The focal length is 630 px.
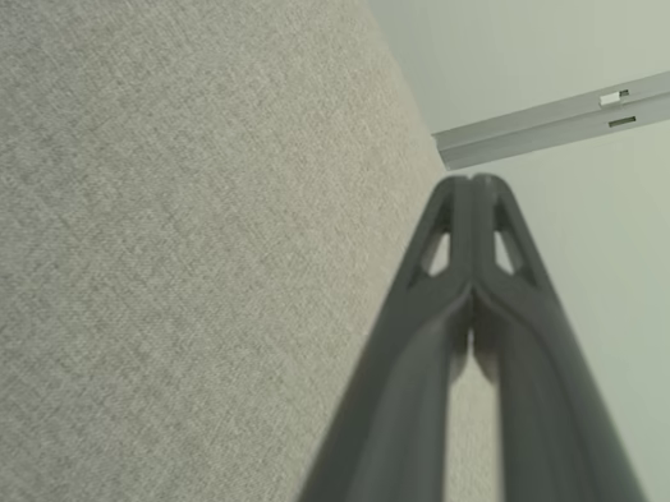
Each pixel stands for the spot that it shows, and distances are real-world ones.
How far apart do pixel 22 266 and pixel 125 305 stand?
0.03 m

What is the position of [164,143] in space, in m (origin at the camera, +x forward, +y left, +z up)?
(0.203, 0.052, 0.034)

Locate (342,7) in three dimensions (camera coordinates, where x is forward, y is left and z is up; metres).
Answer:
(0.332, -0.004, 0.134)

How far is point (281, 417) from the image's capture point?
231 millimetres

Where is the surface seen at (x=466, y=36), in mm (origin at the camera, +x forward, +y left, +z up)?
(659, -145, 239)

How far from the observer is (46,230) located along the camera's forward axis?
0.17 m

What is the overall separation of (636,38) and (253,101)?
0.49 metres

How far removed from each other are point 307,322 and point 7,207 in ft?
0.39

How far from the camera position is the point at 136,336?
0.609 feet

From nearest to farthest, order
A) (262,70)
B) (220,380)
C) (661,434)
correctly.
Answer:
(220,380) → (262,70) → (661,434)

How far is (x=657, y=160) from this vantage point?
26.51 inches

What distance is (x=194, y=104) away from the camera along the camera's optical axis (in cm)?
21.8

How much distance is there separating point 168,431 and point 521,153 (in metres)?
0.63

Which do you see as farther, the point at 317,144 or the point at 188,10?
the point at 317,144

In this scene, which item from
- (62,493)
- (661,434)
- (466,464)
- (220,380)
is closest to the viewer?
(62,493)

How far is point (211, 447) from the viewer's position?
20.3 centimetres

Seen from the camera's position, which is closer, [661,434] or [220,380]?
[220,380]

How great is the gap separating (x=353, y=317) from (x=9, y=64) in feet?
0.54

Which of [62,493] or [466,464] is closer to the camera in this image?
[62,493]

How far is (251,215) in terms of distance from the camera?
234 millimetres

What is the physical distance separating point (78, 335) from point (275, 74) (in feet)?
0.45

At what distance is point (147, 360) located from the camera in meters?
0.19

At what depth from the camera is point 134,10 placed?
0.20 m
